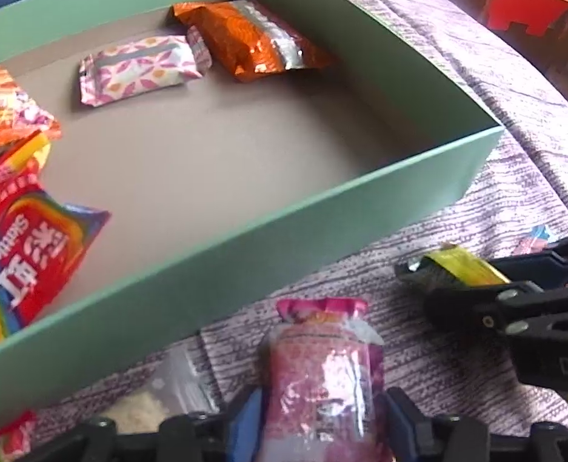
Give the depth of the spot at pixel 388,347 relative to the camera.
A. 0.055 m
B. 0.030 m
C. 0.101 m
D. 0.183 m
D
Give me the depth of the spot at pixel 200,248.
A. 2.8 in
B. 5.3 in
B
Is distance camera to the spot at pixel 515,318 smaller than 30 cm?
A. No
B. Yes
B
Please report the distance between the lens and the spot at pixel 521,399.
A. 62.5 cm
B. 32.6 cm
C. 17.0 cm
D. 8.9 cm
C
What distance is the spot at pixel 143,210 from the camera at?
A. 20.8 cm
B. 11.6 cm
A
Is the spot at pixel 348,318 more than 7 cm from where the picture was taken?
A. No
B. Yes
B
